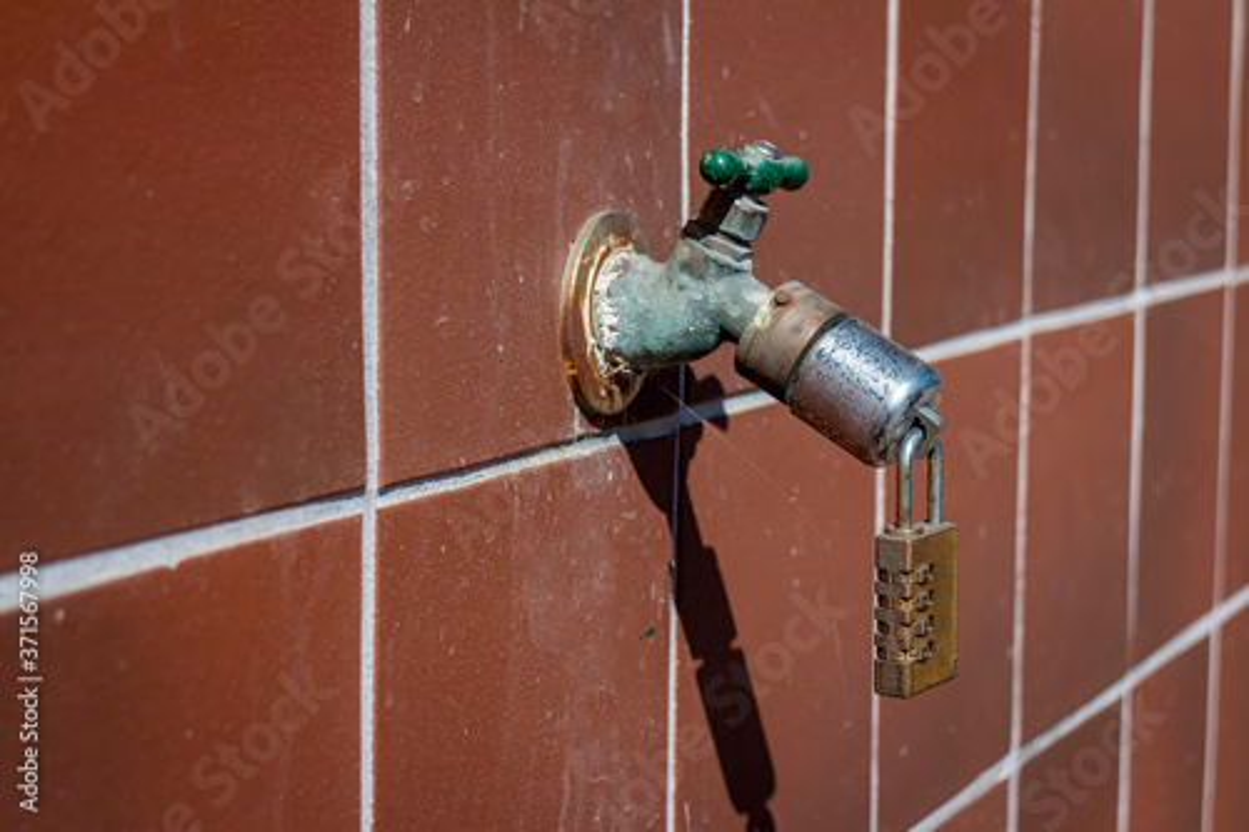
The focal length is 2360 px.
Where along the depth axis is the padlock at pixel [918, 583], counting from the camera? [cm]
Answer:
72.3 cm
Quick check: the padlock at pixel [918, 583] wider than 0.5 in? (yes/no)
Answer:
Yes
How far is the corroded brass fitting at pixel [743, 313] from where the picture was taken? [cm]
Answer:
72.8 cm
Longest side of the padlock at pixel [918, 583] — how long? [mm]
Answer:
81 mm
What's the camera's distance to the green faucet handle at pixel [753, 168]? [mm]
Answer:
711 mm
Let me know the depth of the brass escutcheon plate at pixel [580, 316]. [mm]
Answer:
757 mm
